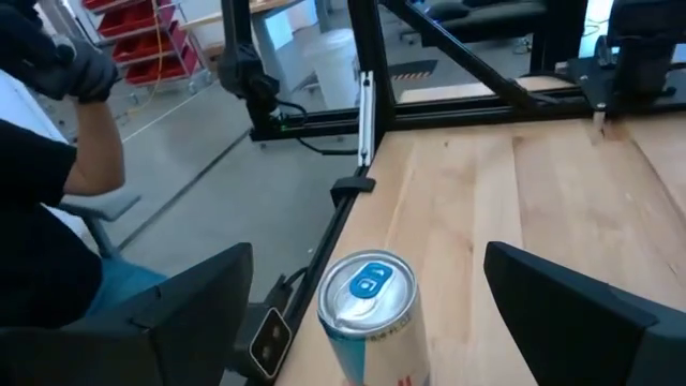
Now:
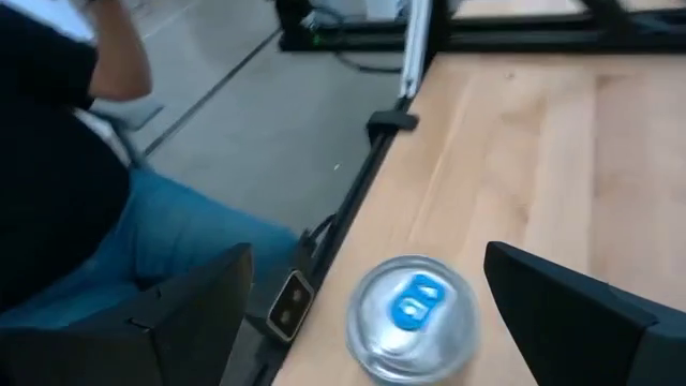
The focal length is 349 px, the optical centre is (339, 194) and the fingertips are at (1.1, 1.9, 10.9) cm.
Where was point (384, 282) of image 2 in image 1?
[344, 273]
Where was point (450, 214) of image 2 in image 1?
[408, 253]
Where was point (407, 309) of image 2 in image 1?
[364, 285]
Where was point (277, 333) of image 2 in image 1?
[260, 369]
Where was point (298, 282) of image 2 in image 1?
[277, 317]
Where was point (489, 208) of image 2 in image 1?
[440, 244]
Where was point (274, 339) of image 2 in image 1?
[258, 377]
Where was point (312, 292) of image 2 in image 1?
[290, 332]
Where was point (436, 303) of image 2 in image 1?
[385, 279]
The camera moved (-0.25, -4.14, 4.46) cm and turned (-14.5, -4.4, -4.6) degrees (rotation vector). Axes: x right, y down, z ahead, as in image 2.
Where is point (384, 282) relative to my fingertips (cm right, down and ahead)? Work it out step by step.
In image 1: (344, 273)
Lens distortion: small
Corrected for the turn = (344, 273) rotated by (14.5, 4.4, 4.6) degrees = (368, 185)
Disparity in y = 185 − 282 = -97 px
Pixels from centre = 185 − 194 = -9 px
Depth = (focal length × move down − pixels from centre × move ahead) ÷ disparity = (349 × (-4.14) − (-9) × 4.46) ÷ (-97) = (-1444.86 − (-40.14)) ÷ (-97) = -1404.72 ÷ (-97) = 14.5 cm
Right of the camera = (x − centre x) × depth ÷ focal length = (384 − 339) × 14.5 ÷ 349 = 1.9 cm
Down from the camera = (y − centre y) × depth ÷ focal length = (282 − 194) × 14.5 ÷ 349 = 3.7 cm
Offset = (right, down, depth) − fingertips = (1.9, 3.7, 14.5) − (1.1, 1.9, 10.9) = (0.8, 1.8, 3.6) cm
Between the fingers? no
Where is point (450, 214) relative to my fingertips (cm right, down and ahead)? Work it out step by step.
In image 1: (408, 253)
Lens distortion: small
Corrected for the turn = (408, 253) rotated by (14.5, 4.4, 4.6) degrees = (434, 171)
Disparity in y = 171 − 214 = -43 px
Pixels from centre = 171 − 194 = -23 px
Depth = (focal length × move down − pixels from centre × move ahead) ÷ disparity = (349 × (-4.14) − (-23) × 4.46) ÷ (-43) = (-1444.86 − (-102.58)) ÷ (-43) = -1342.28 ÷ (-43) = 31.2 cm
Right of the camera = (x − centre x) × depth ÷ focal length = (450 − 339) × 31.2 ÷ 349 = 9.9 cm
Down from the camera = (y − centre y) × depth ÷ focal length = (214 − 194) × 31.2 ÷ 349 = 1.8 cm
Offset = (right, down, depth) − fingertips = (9.9, 1.8, 31.2) − (1.1, 1.9, 10.9) = (8.8, -0.1, 20.3) cm
Between the fingers? no
